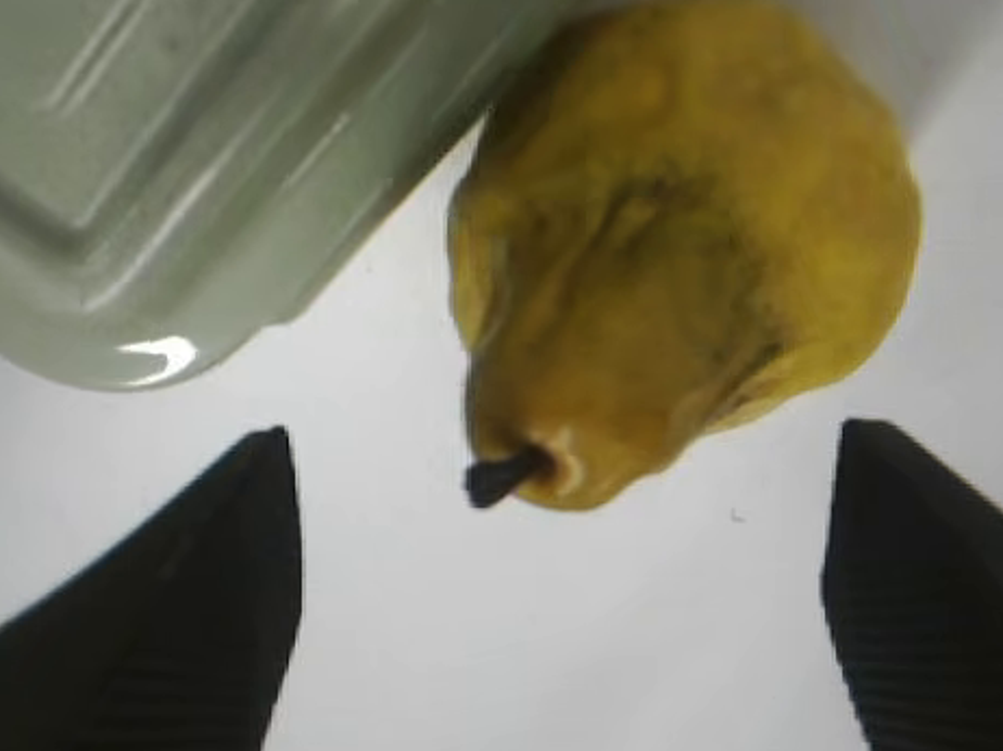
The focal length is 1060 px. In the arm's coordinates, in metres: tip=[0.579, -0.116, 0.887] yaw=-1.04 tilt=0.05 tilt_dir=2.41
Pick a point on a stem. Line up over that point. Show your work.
Stem: pixel (502, 478)
Where the gripper would land: (563, 465)
Gap right in the picture ≈ -0.007 m
Gap up in the picture ≈ 0.000 m
Picture right, in the arm's axes = (cos(yaw), sin(yaw)) = (cos(-1.04), sin(-1.04)) = (0.506, -0.862)
Picture up, in the arm's axes = (-sin(yaw), cos(yaw)) = (0.862, 0.506)
Move = gap right * picture right + gap up * picture up = -0.007 * (0.506, -0.862) + 0.000 * (0.862, 0.506) = (-0.004, 0.006) m
Goal = tip + move = (0.579, -0.116) + (-0.004, 0.006) = (0.575, -0.110) m
Length of the move = sqrt((-0.004)^2 + 0.006^2) = 0.007 m
Lined up before the move (within 0.02 m)? 0.007 < 0.02, so yes
